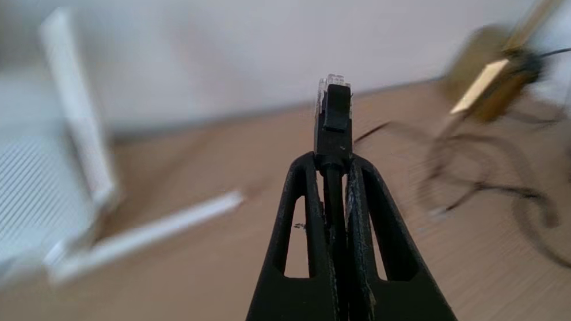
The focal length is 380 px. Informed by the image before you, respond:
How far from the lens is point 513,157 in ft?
1.885

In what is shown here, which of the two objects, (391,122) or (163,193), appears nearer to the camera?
(163,193)

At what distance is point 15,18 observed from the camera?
0.273 m

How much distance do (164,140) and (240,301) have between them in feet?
0.672

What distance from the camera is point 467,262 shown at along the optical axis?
0.426 meters

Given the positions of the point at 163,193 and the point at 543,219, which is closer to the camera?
the point at 163,193

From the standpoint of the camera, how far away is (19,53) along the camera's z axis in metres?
0.291

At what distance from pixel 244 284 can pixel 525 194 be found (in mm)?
427

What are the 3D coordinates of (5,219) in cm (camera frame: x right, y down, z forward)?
(-22.9, 4.9, 31.0)

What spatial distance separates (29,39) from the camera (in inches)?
11.35

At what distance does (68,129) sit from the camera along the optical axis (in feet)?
1.183

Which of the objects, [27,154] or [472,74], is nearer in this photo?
[27,154]

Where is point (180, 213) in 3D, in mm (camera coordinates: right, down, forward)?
(-109, 55, 390)

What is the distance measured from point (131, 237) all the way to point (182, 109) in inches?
5.69

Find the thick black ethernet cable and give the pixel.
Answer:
(332, 111)

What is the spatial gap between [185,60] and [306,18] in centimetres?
13.5

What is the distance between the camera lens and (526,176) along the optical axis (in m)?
0.550

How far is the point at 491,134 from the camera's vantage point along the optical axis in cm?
59.9
